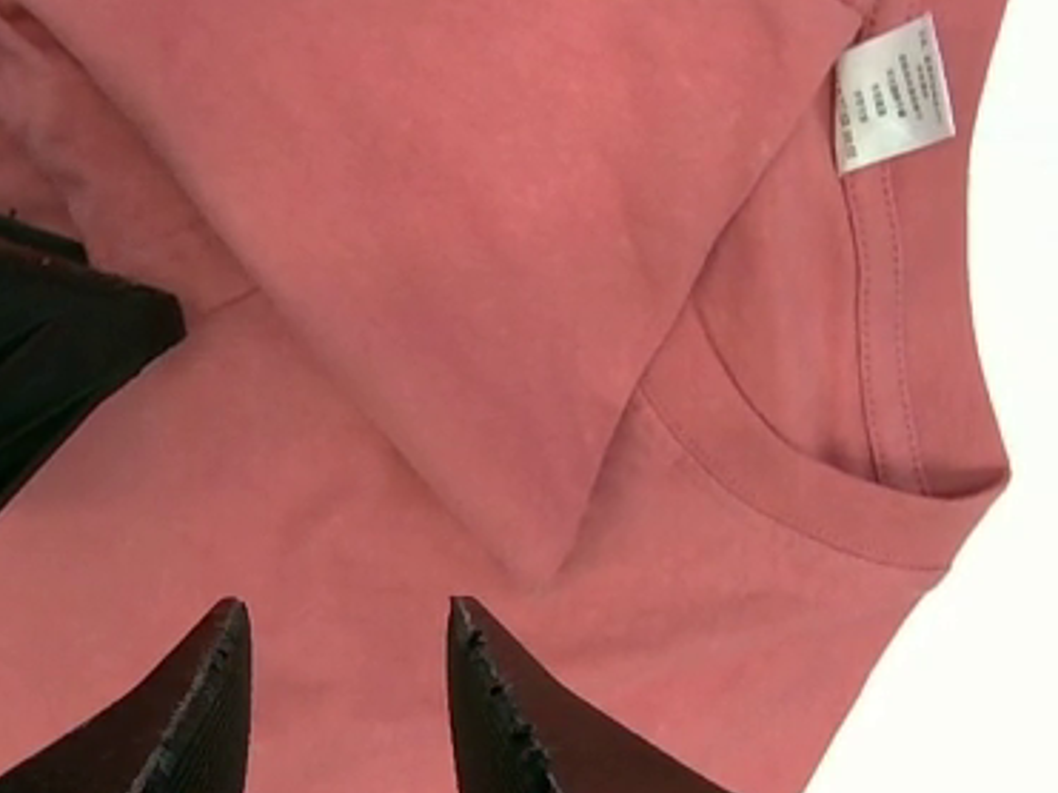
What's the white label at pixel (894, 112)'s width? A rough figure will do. 1 in
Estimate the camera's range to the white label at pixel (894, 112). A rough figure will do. 9 in
